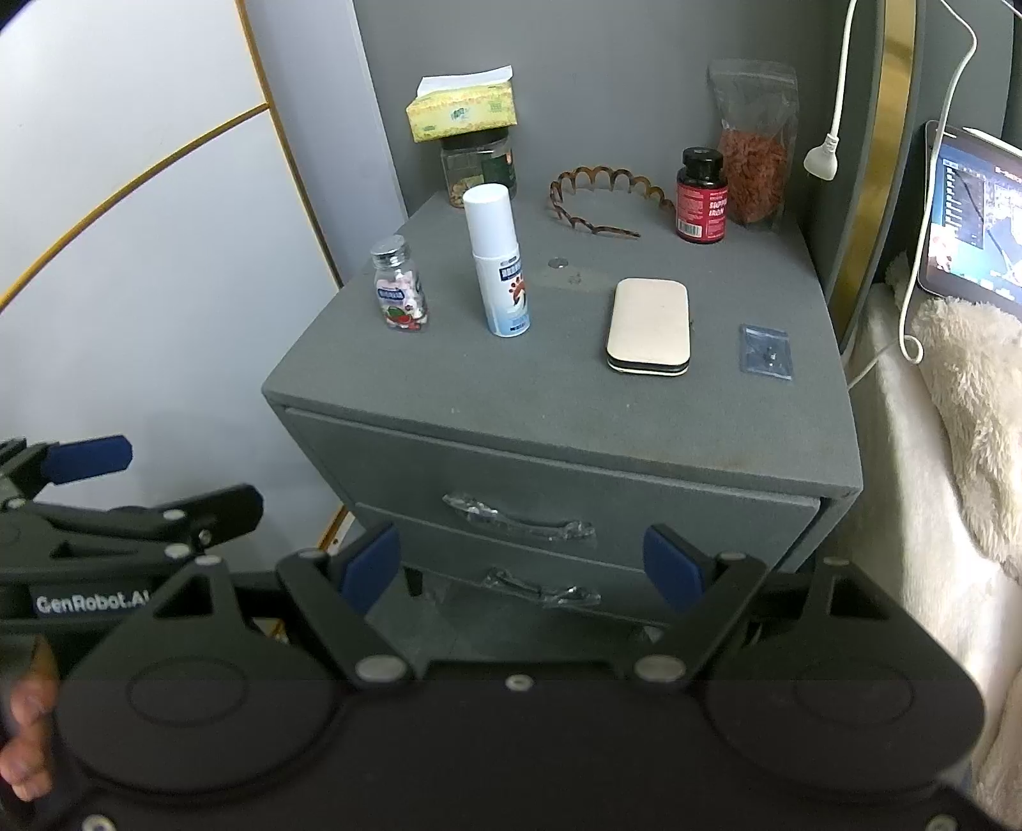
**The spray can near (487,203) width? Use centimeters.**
around 3.2 centimeters

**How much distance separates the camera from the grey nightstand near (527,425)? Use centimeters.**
around 31.0 centimeters

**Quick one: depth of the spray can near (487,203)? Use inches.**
around 11.2 inches

